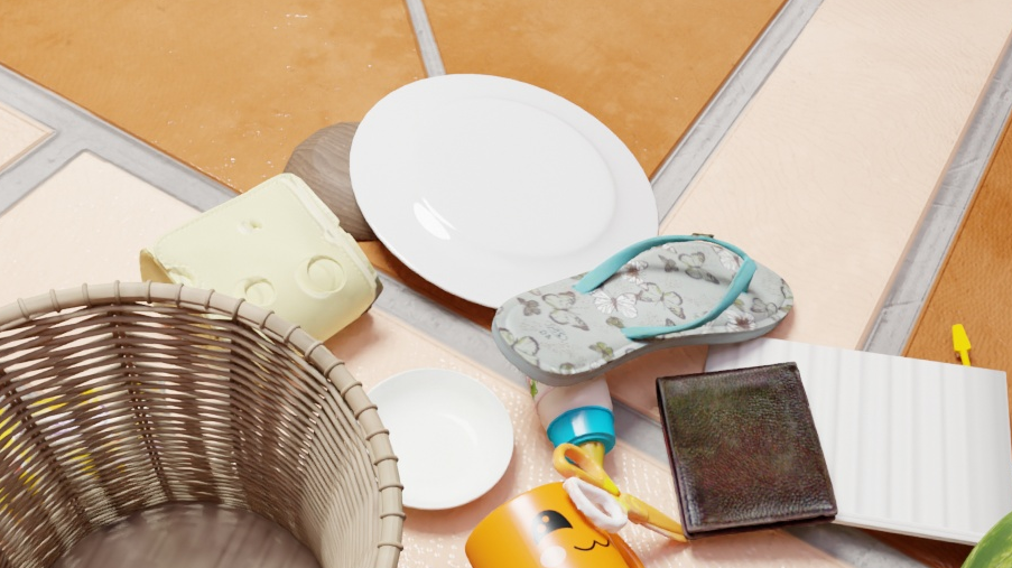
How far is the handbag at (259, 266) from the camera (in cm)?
67.9
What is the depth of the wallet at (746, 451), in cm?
67.4
